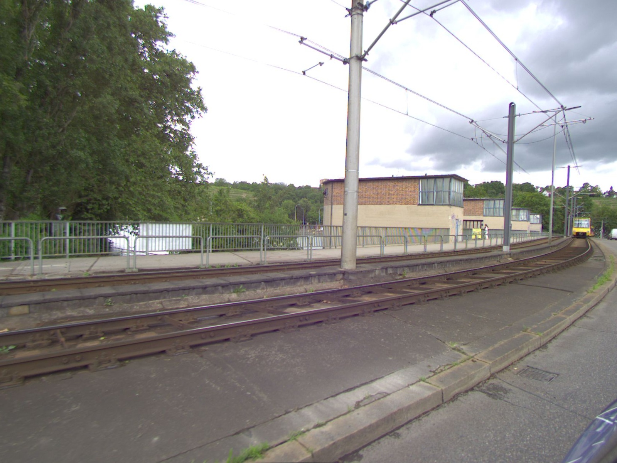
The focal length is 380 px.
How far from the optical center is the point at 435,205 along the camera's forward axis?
32.8m

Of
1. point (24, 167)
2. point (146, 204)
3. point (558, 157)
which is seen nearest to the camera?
point (24, 167)

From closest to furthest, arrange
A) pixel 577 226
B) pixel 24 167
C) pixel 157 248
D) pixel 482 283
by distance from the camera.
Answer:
pixel 482 283 → pixel 157 248 → pixel 24 167 → pixel 577 226

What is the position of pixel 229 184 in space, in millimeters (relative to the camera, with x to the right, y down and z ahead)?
(-4130, -2361, 19763)

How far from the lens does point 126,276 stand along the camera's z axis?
9044mm

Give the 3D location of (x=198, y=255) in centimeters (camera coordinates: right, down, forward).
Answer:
(-411, 86, 1425)

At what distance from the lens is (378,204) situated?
1410 inches

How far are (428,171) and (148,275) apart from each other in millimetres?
30675

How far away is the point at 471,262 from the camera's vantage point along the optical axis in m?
14.3

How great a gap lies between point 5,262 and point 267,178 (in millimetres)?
11714

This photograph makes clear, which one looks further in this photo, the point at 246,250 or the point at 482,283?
the point at 246,250

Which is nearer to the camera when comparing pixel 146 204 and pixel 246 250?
pixel 246 250

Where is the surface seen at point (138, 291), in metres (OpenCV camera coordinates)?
(-2.88, 0.98, 6.42)

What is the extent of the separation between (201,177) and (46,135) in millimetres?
17450

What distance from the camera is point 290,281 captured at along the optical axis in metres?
8.33

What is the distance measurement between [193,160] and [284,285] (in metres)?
25.2

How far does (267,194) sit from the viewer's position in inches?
757

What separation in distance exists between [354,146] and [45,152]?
13219mm

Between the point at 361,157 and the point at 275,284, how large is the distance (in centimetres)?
397

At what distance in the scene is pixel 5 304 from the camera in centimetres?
534

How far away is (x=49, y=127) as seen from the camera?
16960mm

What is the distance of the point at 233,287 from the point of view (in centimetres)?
749

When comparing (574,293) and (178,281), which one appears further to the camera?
(574,293)
